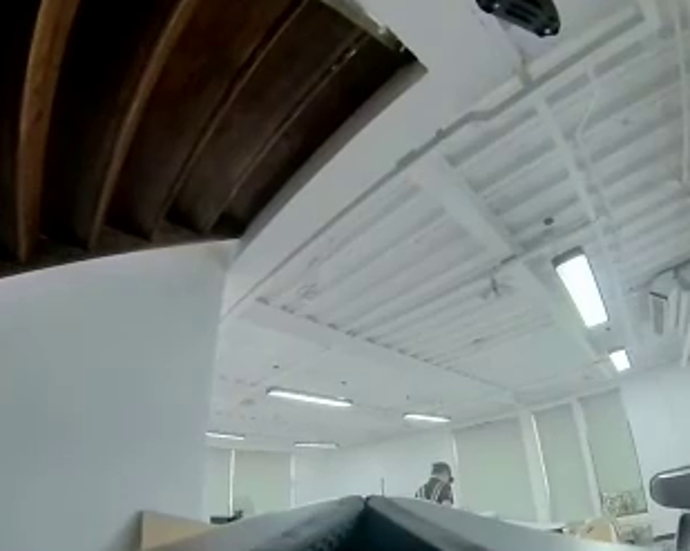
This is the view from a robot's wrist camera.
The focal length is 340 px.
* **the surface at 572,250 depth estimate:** 165.1 cm
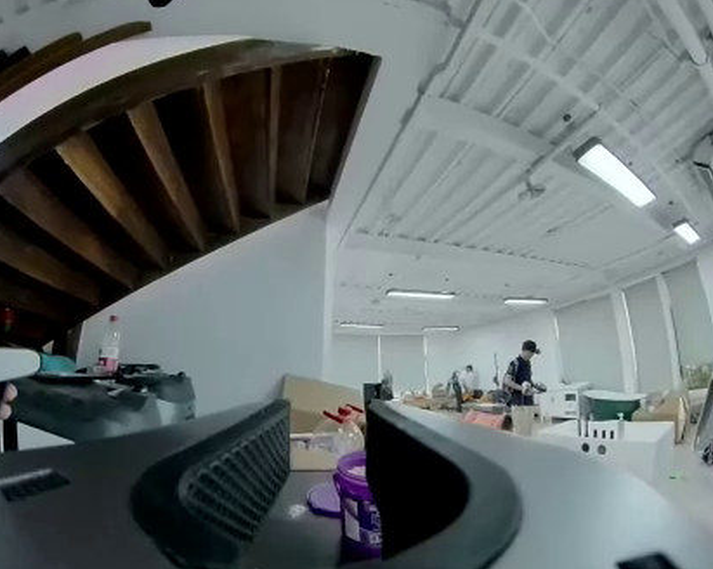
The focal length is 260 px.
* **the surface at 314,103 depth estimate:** 112.4 cm
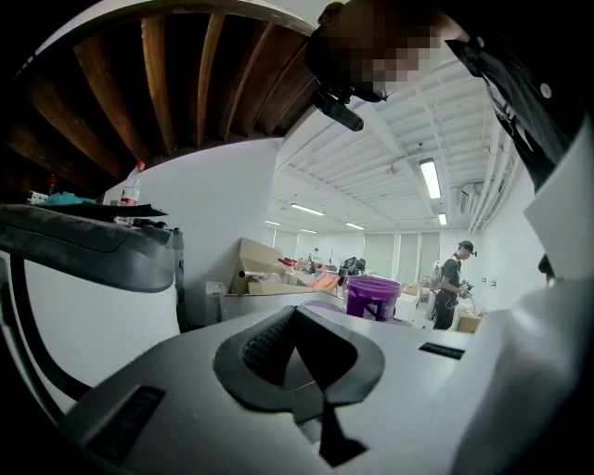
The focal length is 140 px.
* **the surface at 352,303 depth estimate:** 36.0 cm
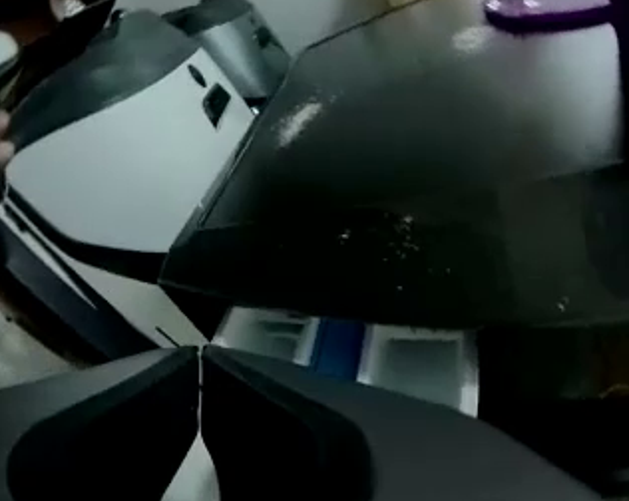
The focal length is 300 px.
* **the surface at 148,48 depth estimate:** 35.3 cm
